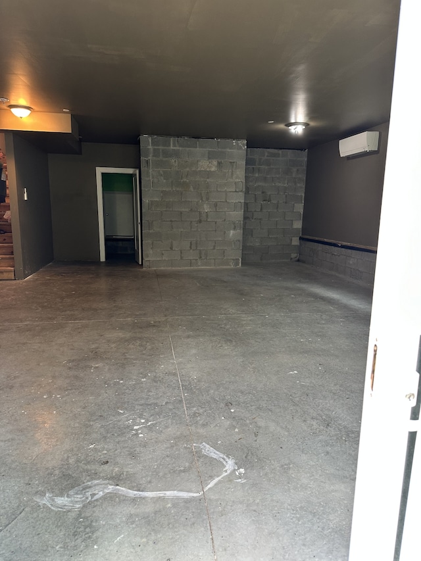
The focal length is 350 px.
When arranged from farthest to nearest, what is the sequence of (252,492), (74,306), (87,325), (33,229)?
(33,229) > (74,306) > (87,325) > (252,492)

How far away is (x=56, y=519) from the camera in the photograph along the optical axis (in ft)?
4.34

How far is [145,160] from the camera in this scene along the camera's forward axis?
6.61 meters

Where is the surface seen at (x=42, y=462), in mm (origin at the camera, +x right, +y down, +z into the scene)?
(-795, 858, 1632)

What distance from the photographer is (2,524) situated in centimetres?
131

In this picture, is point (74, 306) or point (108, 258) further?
point (108, 258)

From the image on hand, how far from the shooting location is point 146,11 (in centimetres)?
244

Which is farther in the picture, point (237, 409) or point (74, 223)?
point (74, 223)

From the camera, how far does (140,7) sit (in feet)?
7.86

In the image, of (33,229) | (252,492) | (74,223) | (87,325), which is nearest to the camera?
(252,492)

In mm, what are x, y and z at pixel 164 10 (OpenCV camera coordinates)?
(-321, -1892, 2422)

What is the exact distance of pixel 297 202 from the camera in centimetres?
805

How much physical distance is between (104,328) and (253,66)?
2947mm

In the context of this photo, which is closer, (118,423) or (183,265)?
(118,423)

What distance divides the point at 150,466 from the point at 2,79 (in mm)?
4207

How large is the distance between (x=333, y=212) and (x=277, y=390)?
5.41m

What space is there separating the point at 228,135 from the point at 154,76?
120 inches

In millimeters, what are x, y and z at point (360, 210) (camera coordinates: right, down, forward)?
(2632, -1232, 6043)

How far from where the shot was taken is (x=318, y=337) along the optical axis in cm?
331

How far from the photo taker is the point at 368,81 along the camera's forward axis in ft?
12.0

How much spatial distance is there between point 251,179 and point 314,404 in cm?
631

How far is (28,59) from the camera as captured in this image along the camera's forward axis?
3209mm

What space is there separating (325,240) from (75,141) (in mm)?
5127
